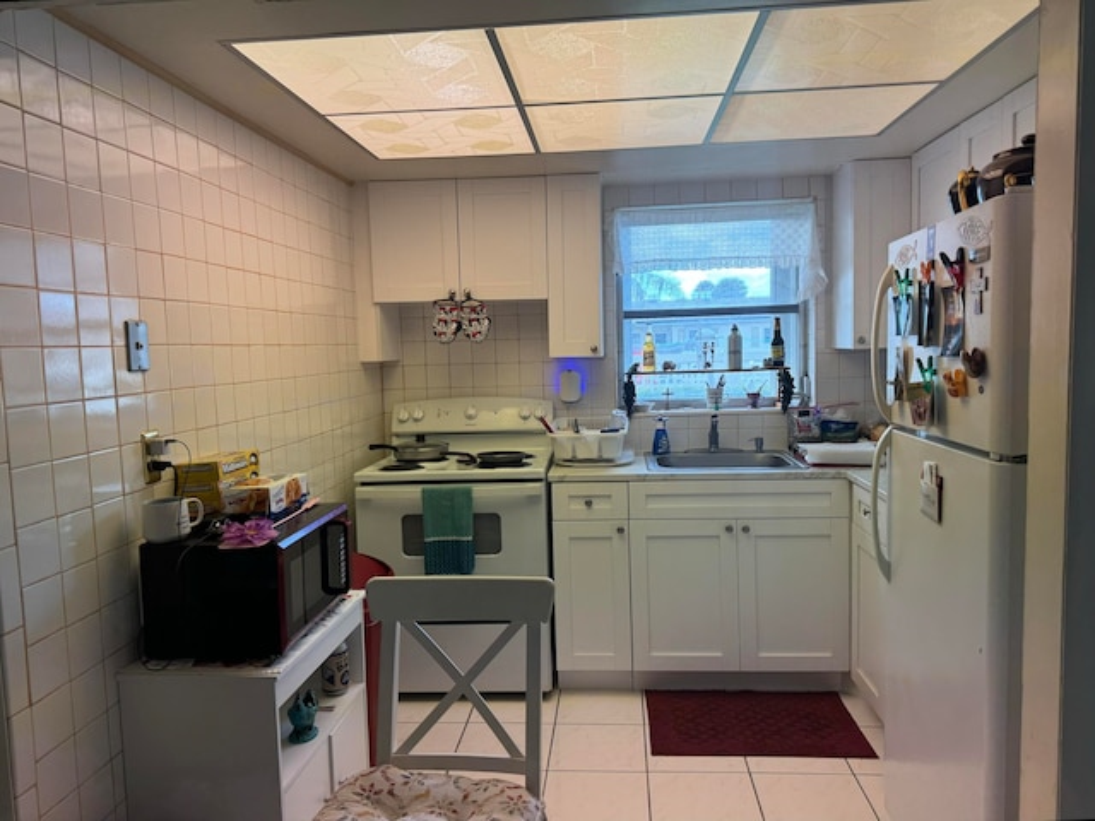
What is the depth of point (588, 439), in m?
3.092
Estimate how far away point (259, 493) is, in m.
1.852
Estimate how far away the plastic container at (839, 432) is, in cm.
327.7
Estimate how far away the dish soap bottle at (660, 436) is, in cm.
343.8
